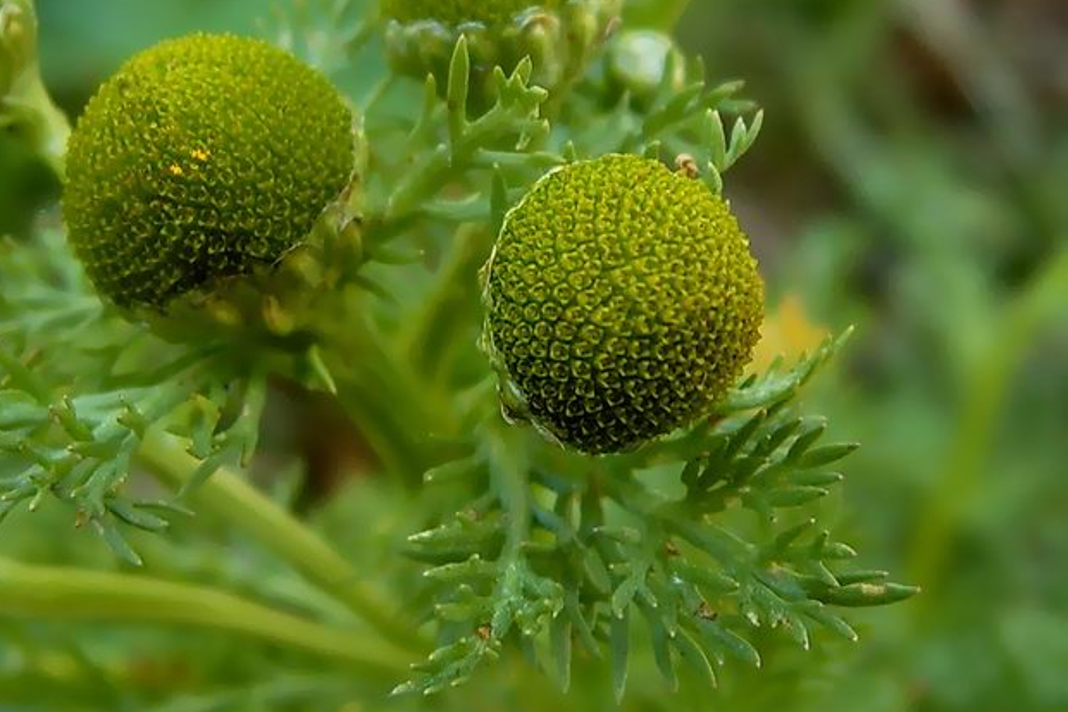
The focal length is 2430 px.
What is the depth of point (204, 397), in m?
0.068
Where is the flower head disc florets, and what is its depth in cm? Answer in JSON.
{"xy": [619, 304], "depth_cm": 5.9}
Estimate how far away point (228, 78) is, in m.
0.063
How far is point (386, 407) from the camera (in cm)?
7.4
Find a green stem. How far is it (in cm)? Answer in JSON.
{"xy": [278, 533], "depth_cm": 7.6}
